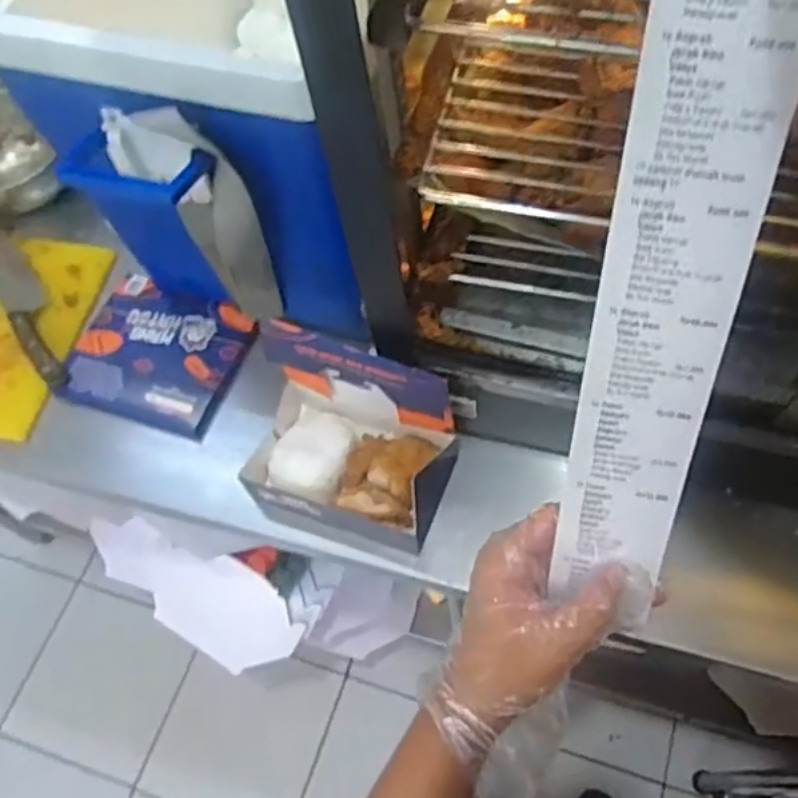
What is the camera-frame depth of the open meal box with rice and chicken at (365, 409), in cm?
66.4
